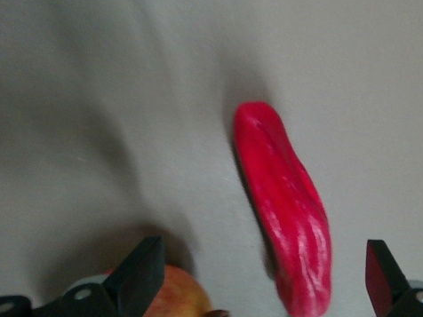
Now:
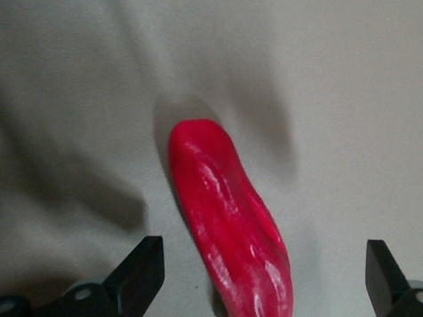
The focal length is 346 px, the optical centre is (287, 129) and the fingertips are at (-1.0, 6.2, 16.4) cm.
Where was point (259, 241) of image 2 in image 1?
[303, 199]
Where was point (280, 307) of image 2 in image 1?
[321, 256]
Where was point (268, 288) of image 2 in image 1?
[311, 238]
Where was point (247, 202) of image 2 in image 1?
[294, 167]
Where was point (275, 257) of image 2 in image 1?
[316, 212]
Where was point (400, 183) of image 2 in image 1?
out of view
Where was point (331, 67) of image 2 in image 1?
[361, 63]
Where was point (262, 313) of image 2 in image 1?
[306, 260]
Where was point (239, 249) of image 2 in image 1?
[287, 204]
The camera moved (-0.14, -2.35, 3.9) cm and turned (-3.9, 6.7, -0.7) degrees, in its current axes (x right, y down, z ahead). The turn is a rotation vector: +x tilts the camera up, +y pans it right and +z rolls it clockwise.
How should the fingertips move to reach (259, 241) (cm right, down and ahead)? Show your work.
Same point in image 1: (303, 199)
Lens distortion: small
Corrected for the turn = (303, 199) rotated by (3.9, -6.7, 0.7) degrees = (262, 175)
Shift in y = 175 − 241 = -66 px
Pixels from centre = 175 − 129 = 46 px
Depth = (focal length × move down − pixels from centre × move ahead) / shift = (346 × (-2.35) − 46 × 3.9) / (-66) = (-813.1 − 179.4) / (-66) = -992.5 / (-66) = 15.0 cm
Right of the camera = (x − centre x) × depth / focal length = (259 − 287) × 15.0 / 346 = -1.2 cm
Down from the camera = (y − centre y) × depth / focal length = (241 − 129) × 15.0 / 346 = 4.9 cm
Offset = (right, down, depth) − fingertips = (-1.2, 4.9, 15.0) − (-1.0, 6.2, 16.4) = (-0.2, -1.3, -1.4) cm
Between the fingers? maybe
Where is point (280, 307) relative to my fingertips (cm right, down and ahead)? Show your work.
Same point in image 1: (321, 256)
Lens distortion: small
Corrected for the turn = (321, 256) rotated by (3.9, -6.7, 0.7) degrees = (279, 230)
Shift in y = 230 − 307 = -77 px
Pixels from centre = 230 − 129 = 101 px
Depth = (focal length × move down − pixels from centre × move ahead) / shift = (346 × (-2.35) − 101 × 3.9) / (-77) = (-813.1 − 393.9) / (-77) = -1207 / (-77) = 15.7 cm
Right of the camera = (x − centre x) × depth / focal length = (280 − 287) × 15.7 / 346 = -0.3 cm
Down from the camera = (y − centre y) × depth / focal length = (307 − 129) × 15.7 / 346 = 8.1 cm
Offset = (right, down, depth) − fingertips = (-0.3, 8.1, 15.7) − (-1.0, 6.2, 16.4) = (0.7, 1.9, -0.7) cm
Between the fingers? no
